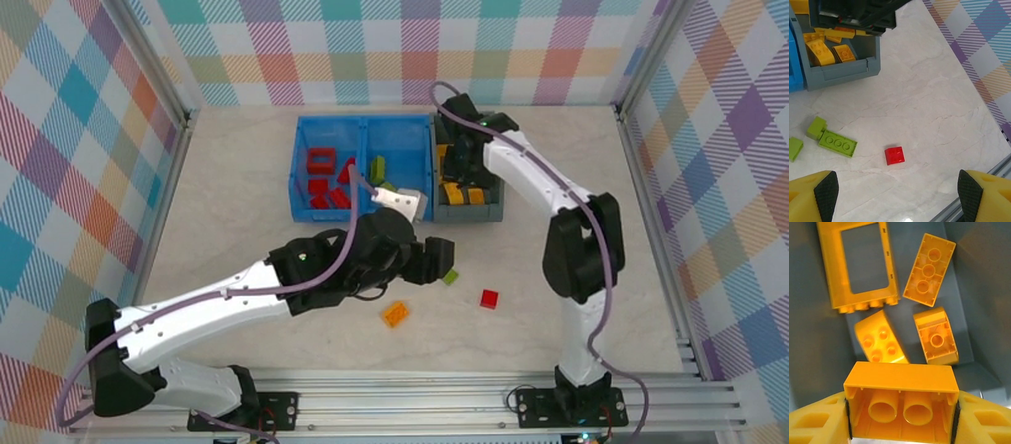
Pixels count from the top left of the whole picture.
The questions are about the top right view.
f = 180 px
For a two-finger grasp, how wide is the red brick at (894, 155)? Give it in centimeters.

That'd be about 3.6 centimetres.

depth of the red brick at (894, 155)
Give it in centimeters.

Close to 35.8 centimetres.

